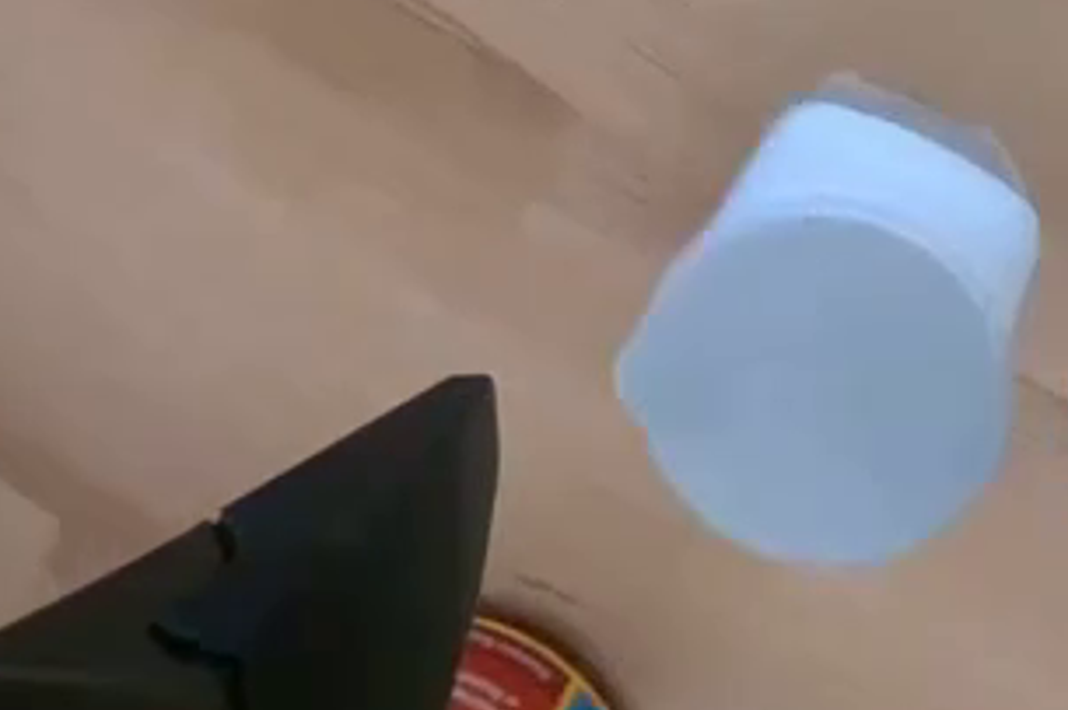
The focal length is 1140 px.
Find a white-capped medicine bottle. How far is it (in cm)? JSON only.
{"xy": [831, 372], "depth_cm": 11.5}
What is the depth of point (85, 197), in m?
0.23
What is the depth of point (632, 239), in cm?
20.4
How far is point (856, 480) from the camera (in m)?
0.12
